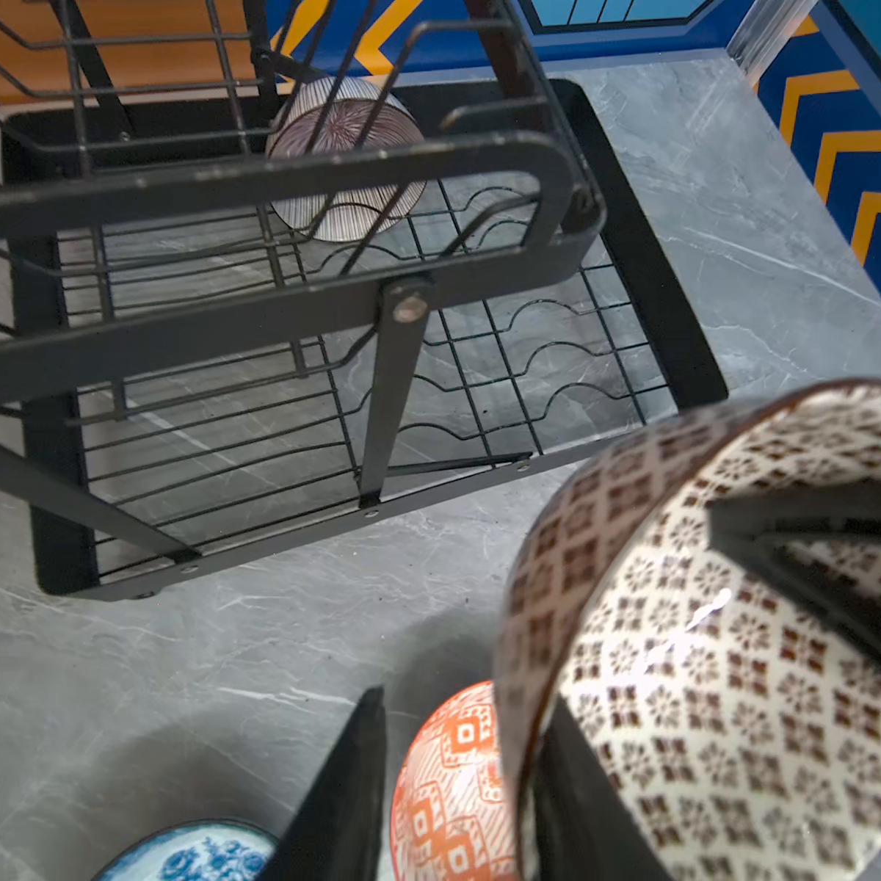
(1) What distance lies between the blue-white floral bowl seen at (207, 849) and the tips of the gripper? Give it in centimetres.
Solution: 25.1
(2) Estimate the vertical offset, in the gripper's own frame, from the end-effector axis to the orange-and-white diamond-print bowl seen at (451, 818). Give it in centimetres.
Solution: down 22.2
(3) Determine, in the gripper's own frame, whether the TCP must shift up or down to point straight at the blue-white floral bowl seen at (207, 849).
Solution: down
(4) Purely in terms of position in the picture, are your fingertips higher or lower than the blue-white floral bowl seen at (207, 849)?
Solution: higher
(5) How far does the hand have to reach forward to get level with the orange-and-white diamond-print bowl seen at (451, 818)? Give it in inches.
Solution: 3.8
